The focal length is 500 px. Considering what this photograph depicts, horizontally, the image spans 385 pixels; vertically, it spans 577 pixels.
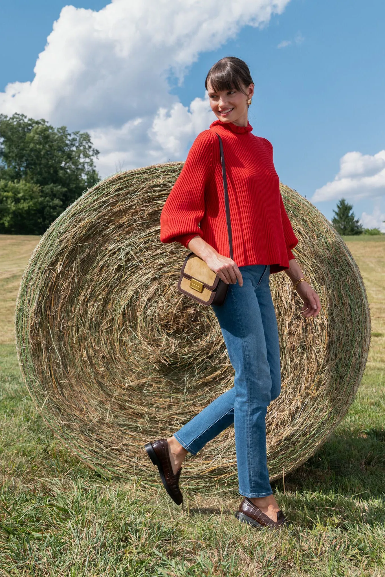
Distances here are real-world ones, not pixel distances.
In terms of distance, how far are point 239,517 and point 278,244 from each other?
3.79ft

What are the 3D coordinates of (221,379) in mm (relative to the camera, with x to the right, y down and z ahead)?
(192, 597, 3254)

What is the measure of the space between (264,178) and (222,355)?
1.50m

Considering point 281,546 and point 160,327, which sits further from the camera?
point 160,327

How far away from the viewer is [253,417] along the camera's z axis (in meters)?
2.00

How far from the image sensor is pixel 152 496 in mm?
2617

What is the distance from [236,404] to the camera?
204cm

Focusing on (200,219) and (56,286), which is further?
(56,286)

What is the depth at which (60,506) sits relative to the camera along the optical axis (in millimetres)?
2100

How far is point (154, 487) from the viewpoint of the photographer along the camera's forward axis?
9.12 ft

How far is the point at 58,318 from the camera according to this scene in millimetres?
3105

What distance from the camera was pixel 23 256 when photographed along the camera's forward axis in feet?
61.4

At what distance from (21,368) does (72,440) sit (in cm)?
54

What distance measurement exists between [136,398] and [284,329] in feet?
3.46

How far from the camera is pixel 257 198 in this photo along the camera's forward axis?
2025mm

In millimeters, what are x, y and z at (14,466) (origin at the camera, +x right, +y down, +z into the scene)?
(-969, 972, 2709)

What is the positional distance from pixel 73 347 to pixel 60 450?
2.09 ft

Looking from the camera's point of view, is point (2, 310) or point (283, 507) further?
point (2, 310)

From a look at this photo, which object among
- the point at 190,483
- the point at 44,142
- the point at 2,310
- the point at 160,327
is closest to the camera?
the point at 190,483

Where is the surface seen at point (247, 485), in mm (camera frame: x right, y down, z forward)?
(224, 808, 2035)

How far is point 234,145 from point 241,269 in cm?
52

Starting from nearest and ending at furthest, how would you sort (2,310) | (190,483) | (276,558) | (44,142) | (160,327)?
(276,558), (190,483), (160,327), (2,310), (44,142)

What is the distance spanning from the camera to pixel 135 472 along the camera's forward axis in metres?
2.83
